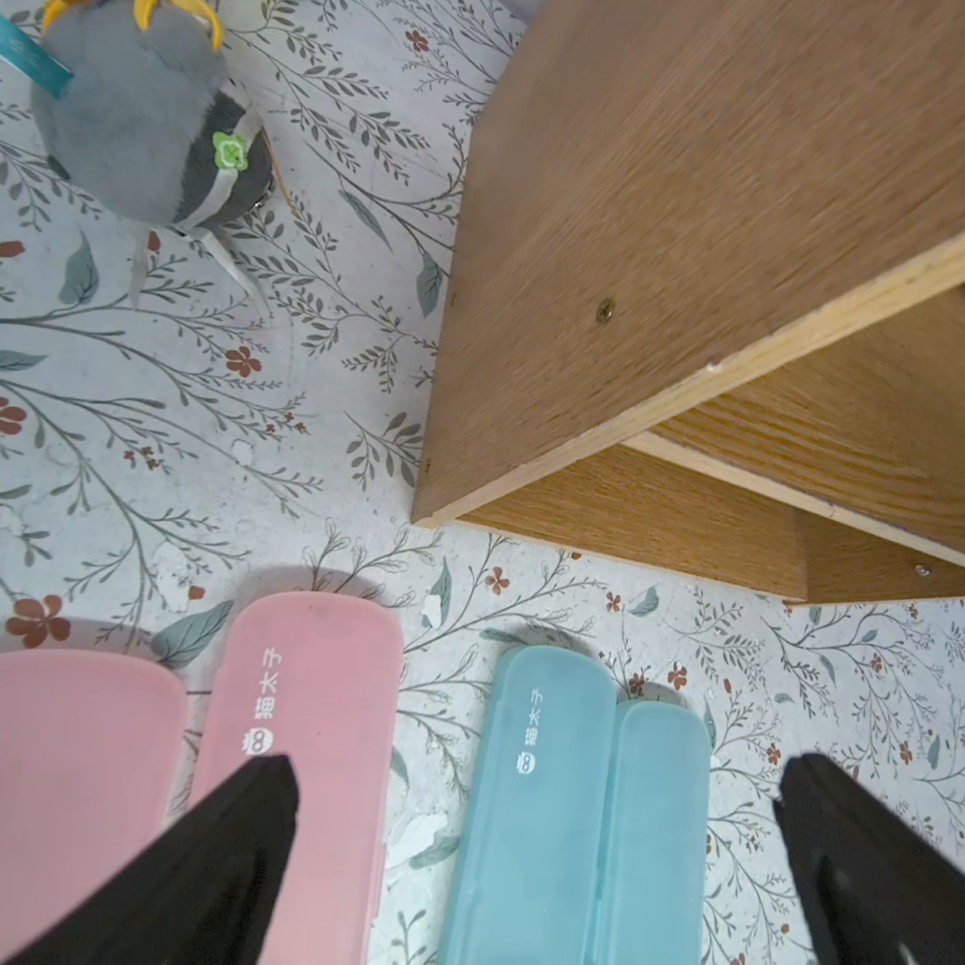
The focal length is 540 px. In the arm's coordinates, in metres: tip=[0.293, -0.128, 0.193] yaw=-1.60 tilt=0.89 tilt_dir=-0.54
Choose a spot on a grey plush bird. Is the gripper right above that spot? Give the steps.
Grey plush bird: pixel (151, 141)
Spot straight below the gripper: (349, 700)
Error right in the picture ≈ -0.099 m
Error up in the picture ≈ 0.191 m
Picture right, in the arm's axes = (cos(yaw), sin(yaw)) = (cos(-1.60), sin(-1.60)) = (-0.029, -1.000)
Picture up, in the arm's axes = (-sin(yaw), cos(yaw)) = (1.000, -0.029)
Move = error right × picture right + error up × picture up = -0.099 × (-0.029, -1.000) + 0.191 × (1.000, -0.029) = (0.194, 0.093) m
Goal = tip + move = (0.293, -0.128) + (0.194, 0.093) = (0.487, -0.035) m
Length of the move = √(0.194² + 0.093²) = 0.215 m
Lined up (within 0.02 m)? 0.215 ≥ 0.02, so no
